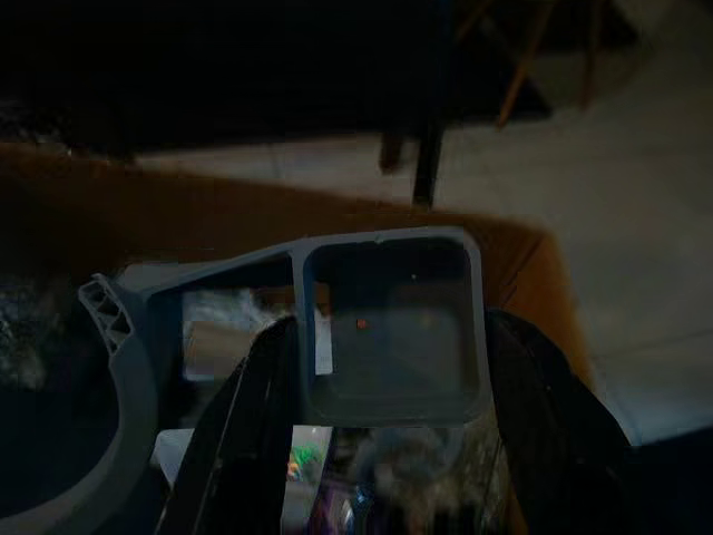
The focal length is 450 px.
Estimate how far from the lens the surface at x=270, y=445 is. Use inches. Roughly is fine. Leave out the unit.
3

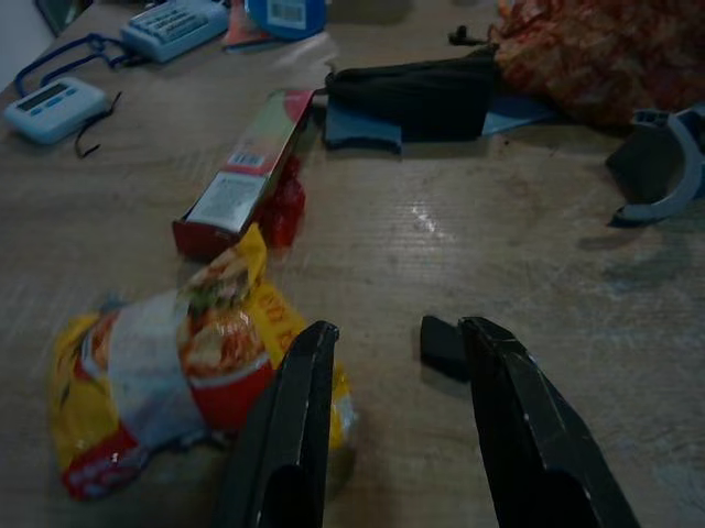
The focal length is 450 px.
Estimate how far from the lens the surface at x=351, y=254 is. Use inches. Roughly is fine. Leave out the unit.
9

